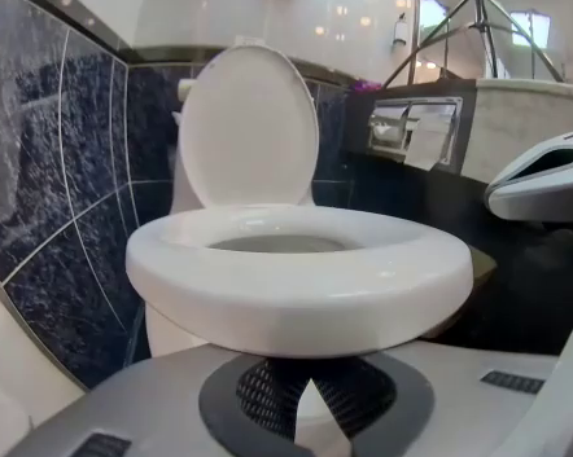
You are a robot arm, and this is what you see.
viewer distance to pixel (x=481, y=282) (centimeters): 45
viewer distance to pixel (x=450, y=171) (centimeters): 36
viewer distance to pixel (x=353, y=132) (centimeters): 69
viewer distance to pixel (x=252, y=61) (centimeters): 42
